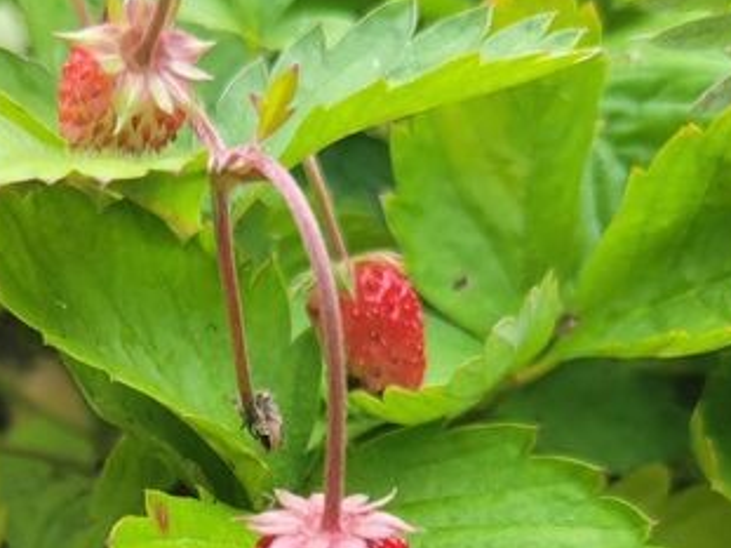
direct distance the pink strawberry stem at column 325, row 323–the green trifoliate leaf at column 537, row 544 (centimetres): 3.3
